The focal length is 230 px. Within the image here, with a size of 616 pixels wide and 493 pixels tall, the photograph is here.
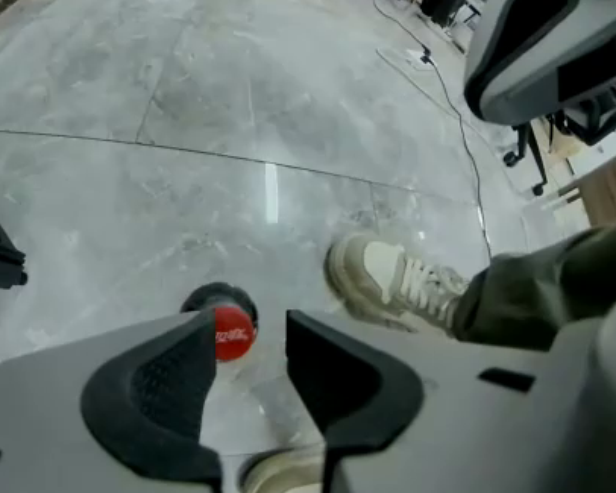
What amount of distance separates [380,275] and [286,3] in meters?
0.908

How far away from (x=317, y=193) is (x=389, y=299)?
18.9cm

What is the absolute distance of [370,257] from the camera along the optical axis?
1.059 feet

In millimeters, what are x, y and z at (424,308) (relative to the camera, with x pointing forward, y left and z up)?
(306, -155, -85)

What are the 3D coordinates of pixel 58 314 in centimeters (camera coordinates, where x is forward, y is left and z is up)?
(17.2, 27.8, -9.9)

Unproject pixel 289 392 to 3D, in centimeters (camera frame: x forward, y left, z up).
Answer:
(28.9, 1.7, -19.2)

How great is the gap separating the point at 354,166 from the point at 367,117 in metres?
0.170

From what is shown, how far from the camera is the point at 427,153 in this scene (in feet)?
1.835

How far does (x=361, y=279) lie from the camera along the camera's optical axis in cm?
31.8

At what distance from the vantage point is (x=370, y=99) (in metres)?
0.520

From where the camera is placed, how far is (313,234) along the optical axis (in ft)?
1.138

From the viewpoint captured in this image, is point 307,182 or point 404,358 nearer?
point 404,358

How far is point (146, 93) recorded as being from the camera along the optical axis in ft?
0.864

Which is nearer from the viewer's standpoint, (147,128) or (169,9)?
(147,128)

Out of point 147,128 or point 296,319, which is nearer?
point 296,319

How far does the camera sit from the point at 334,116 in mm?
437

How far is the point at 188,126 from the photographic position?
28.9 cm

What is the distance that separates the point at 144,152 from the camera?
9.88 inches

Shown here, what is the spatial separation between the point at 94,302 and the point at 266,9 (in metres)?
0.861

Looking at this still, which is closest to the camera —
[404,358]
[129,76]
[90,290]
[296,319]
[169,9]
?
[404,358]

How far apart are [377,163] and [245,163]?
0.910 feet

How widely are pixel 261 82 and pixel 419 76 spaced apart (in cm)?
72.4

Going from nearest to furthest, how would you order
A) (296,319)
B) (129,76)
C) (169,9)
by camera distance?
1. (296,319)
2. (129,76)
3. (169,9)
